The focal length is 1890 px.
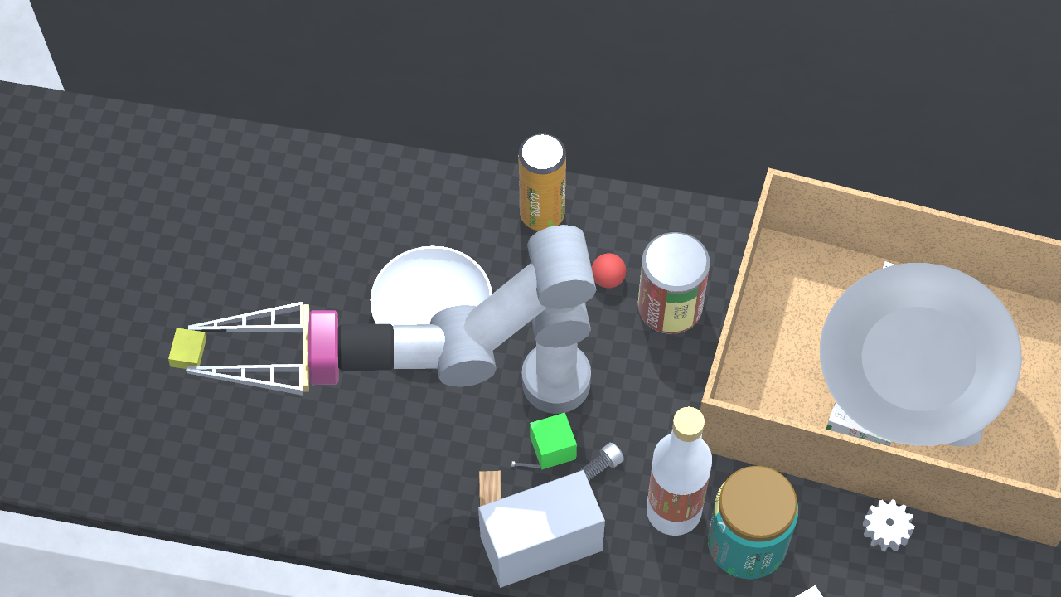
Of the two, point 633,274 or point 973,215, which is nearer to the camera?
point 633,274

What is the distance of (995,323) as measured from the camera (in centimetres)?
203.0

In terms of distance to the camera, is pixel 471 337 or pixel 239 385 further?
pixel 239 385

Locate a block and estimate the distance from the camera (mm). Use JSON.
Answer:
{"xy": [553, 440], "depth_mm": 2038}

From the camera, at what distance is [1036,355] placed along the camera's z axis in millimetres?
2125

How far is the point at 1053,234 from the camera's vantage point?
8.987 ft

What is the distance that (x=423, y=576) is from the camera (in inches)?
79.04

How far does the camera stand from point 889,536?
200.5 centimetres

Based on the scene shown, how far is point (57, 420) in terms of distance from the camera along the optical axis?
2095 millimetres

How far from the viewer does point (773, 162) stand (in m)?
2.714

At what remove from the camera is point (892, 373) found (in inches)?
79.99

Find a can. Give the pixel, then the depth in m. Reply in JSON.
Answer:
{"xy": [542, 182], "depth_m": 2.106}

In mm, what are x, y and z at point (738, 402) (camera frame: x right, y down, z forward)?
(231, 116, 2099)

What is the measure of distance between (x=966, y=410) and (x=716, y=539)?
11.85 inches

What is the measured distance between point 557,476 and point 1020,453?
19.99 inches

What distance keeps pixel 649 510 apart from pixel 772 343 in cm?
25.5

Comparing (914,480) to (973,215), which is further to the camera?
(973,215)

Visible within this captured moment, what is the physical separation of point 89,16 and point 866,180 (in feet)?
3.744

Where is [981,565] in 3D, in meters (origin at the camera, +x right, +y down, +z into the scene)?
(0.479, 0.284, 2.011)
